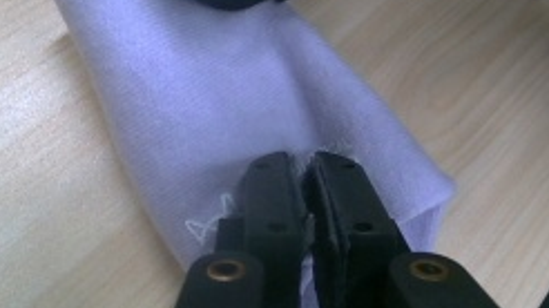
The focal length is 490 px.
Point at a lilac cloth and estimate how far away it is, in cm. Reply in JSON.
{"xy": [226, 88], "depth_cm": 9.2}
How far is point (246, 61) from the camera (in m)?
0.10
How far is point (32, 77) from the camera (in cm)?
11.1
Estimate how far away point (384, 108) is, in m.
0.10
